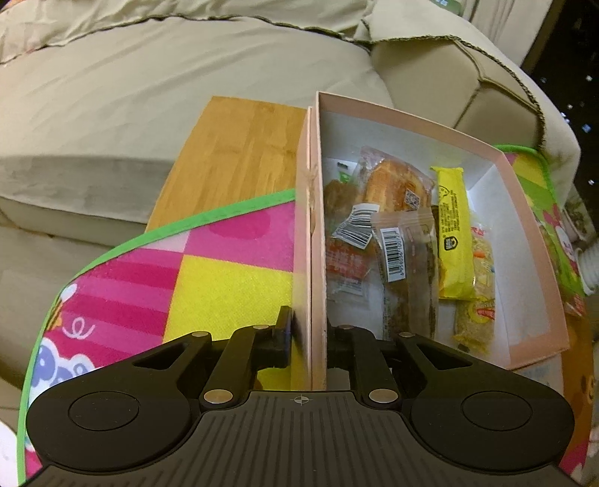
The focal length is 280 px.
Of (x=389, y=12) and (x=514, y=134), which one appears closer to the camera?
(x=514, y=134)

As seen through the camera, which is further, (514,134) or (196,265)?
(514,134)

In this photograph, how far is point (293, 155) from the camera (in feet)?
0.678

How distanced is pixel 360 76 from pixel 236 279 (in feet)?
1.468

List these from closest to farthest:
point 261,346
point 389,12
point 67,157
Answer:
point 261,346 < point 67,157 < point 389,12

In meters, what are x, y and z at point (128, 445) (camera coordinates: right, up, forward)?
(-0.033, -0.039, 0.035)

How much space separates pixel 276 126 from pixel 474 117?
0.642ft

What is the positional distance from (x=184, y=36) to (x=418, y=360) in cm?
63.8

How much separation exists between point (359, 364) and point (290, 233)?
105 mm

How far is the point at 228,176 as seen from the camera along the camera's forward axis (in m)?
0.186

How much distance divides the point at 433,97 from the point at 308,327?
31.3 cm

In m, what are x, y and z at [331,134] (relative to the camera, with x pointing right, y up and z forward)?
(0.021, 0.076, 0.190)

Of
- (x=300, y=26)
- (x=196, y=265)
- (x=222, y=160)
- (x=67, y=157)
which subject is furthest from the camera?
(x=300, y=26)

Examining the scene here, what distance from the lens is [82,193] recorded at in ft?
1.083

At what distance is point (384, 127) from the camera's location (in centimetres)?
18.1

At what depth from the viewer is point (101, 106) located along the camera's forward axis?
11.96 inches

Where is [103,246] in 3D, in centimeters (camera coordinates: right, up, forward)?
(-41.5, -1.0, 47.8)

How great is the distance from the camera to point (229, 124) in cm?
21.5

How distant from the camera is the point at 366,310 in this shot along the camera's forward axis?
145mm

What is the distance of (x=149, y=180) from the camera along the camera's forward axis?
1.014ft

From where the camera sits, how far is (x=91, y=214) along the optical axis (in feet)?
1.237

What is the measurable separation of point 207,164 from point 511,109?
291 millimetres

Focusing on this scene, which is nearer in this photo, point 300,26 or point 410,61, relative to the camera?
point 410,61
